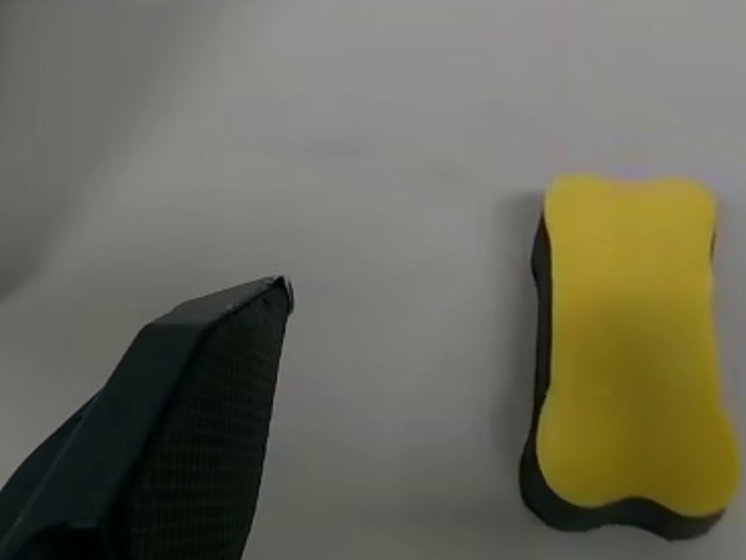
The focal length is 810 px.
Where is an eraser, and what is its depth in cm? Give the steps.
Location: (628, 349)
Edge pixels: (628, 524), (642, 182)
Apparent span = √((642 − 628)² + (524 − 182)²) = 342 px
Physical span ≈ 6.9 cm
Distance = focal length × physical span / apparent span = 810 × 6.9 / 342 = 16.3 cm
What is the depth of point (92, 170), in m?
0.18
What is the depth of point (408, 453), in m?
0.16
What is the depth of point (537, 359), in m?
0.16
